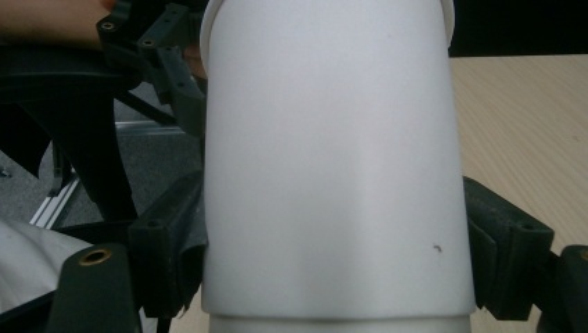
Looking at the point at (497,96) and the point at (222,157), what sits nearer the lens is the point at (222,157).
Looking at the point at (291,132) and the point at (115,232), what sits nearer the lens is the point at (291,132).
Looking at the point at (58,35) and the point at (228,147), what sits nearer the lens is the point at (228,147).
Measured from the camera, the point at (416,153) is 2.5 inches away.
